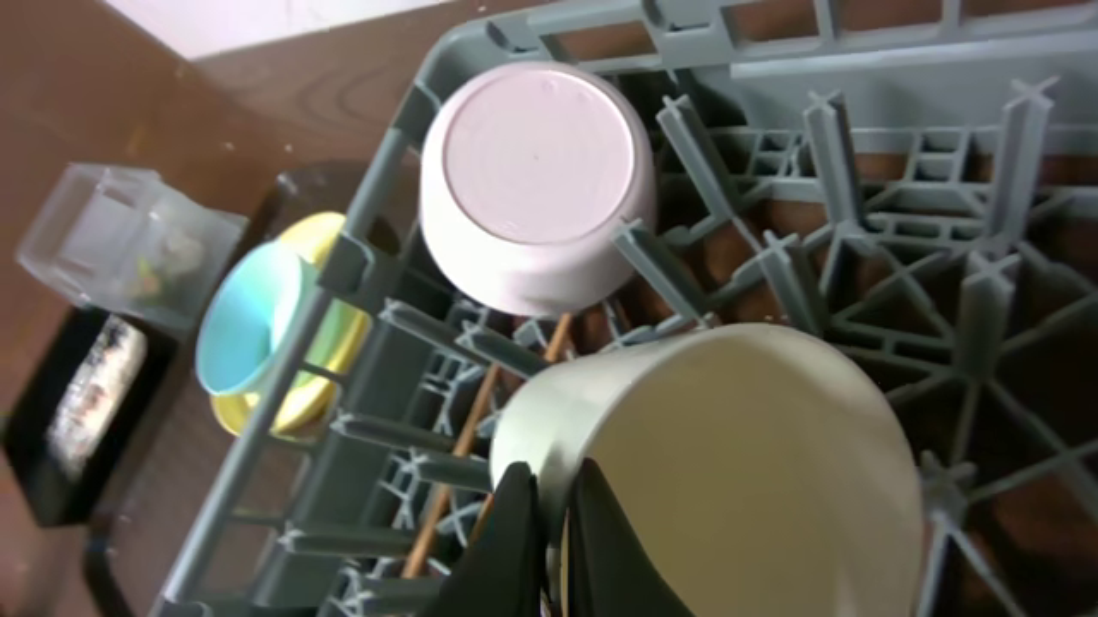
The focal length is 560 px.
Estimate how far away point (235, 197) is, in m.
0.634
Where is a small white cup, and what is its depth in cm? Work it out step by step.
Position in the image: (536, 177)
Edges: (537, 62), (537, 314)
Span in pixels = 314 - 62 = 252 px
Real span ≈ 11.1 cm
Depth = focal length · real span / span in pixels = 560 · 11.1 / 252 = 24.7 cm
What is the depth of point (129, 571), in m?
0.456
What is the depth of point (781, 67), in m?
0.232
